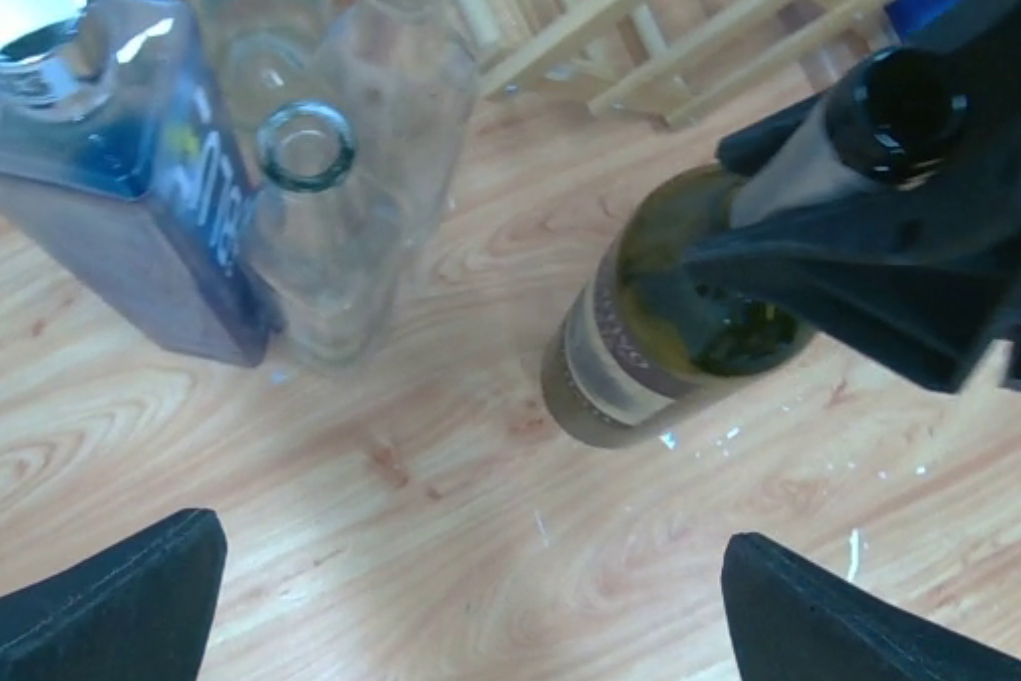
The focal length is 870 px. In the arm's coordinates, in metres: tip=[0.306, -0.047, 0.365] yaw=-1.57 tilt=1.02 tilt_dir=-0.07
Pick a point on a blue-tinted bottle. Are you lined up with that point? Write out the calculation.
Blue-tinted bottle: pixel (97, 155)
Where the gripper would land if lowered straight down: (403, 544)
Gap right in the picture ≈ -0.092 m
Gap up in the picture ≈ 0.097 m
Picture right, in the arm's axes = (cos(yaw), sin(yaw)) = (cos(-1.57), sin(-1.57)) = (0.001, -1.000)
Picture up, in the arm's axes = (-sin(yaw), cos(yaw)) = (1.000, 0.001)
Move = gap right * picture right + gap up * picture up = -0.092 * (0.001, -1.000) + 0.097 * (1.000, 0.001) = (0.097, 0.092) m
Target = tip + move = (0.306, -0.047) + (0.097, 0.092) = (0.403, 0.045) m
Length of the move = sqrt(0.097^2 + 0.092^2) = 0.134 m
Lined up (within 0.02 m)? 0.134 >= 0.02, so no
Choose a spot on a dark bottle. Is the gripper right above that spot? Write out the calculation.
Dark bottle: pixel (666, 340)
Where the gripper would land if lowered straight down: (403, 544)
Gap right in the picture ≈ 0.076 m
Gap up in the picture ≈ 0.065 m
Picture right, in the arm's axes = (cos(yaw), sin(yaw)) = (cos(-1.57), sin(-1.57)) = (0.001, -1.000)
Picture up, in the arm's axes = (-sin(yaw), cos(yaw)) = (1.000, 0.001)
Move = gap right * picture right + gap up * picture up = 0.076 * (0.001, -1.000) + 0.065 * (1.000, 0.001) = (0.065, -0.076) m
Target = tip + move = (0.306, -0.047) + (0.065, -0.076) = (0.371, -0.123) m
Length of the move = sqrt(0.065^2 + (-0.076)^2) = 0.100 m
Lined up (within 0.02 m)? 0.100 >= 0.02, so no
